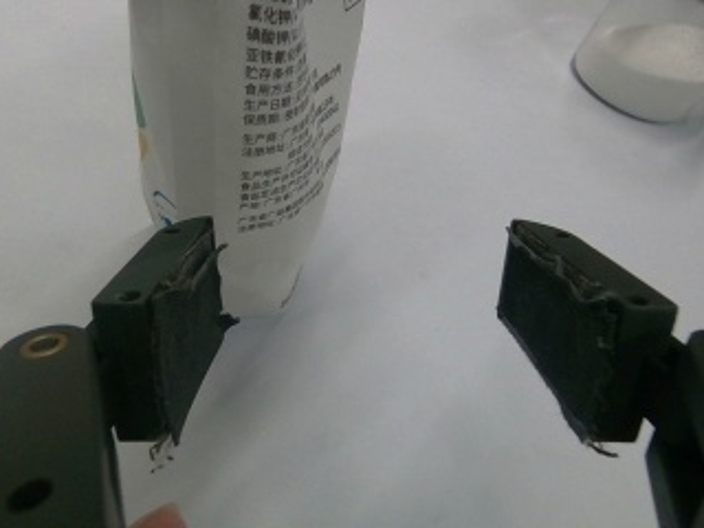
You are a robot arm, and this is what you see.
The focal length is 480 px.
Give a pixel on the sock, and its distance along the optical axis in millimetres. This photo doesn't show any sock.
Can you see the pouch? Reply YES or NO. YES.
